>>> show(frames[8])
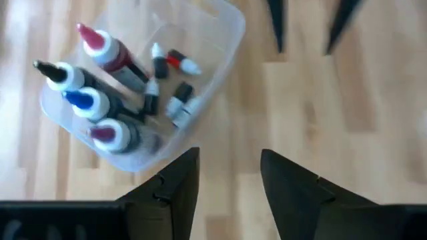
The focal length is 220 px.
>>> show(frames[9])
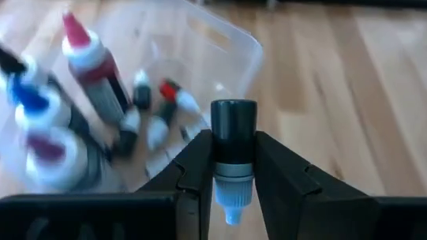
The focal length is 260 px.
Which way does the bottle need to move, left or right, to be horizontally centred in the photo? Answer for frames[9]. Right.
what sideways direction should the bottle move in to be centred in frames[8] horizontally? Right.
